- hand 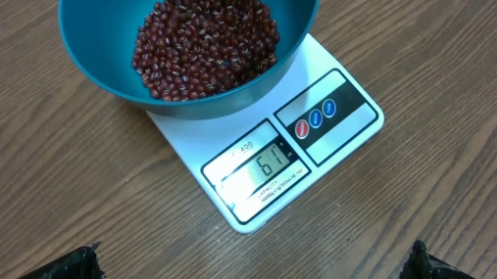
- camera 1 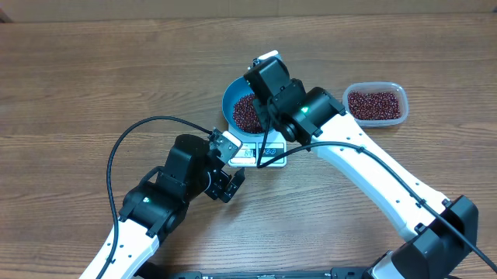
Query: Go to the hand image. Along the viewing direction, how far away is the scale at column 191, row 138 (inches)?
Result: 10.1 inches
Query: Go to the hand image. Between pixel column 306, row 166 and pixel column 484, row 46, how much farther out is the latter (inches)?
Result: 1.7 inches
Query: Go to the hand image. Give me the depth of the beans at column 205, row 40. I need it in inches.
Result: 10.1 inches
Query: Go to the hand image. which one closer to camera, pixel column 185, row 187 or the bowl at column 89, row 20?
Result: The bowl at column 89, row 20
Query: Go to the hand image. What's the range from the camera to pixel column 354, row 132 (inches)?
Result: 10.0 inches
